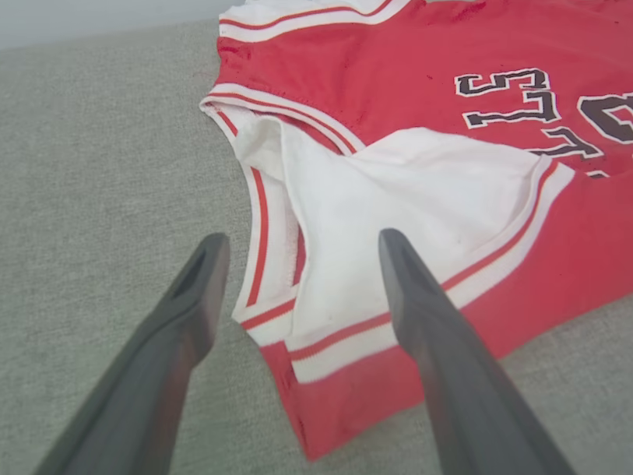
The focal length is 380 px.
Seen from the camera, of pixel (196, 40) and pixel (61, 182) the further one is pixel (196, 40).
The white sleeve seen at (418, 188) sits 6.8 inches from the camera.
From where the picture was taken, pixel (623, 395) is about 6.0 inches away.
Along the camera's viewing axis, pixel (262, 220) is 7.3 inches out.
The distance between the lens and pixel (13, 138) is 8.8 inches.
From the viewpoint of this photo, pixel (304, 271) is 6.1 inches away.
Pixel (170, 307) has a depth from the camera of 3.2 inches.
The segment joining the white sleeve seen at (418, 188) and pixel (196, 40) has a length of 8.7 inches.
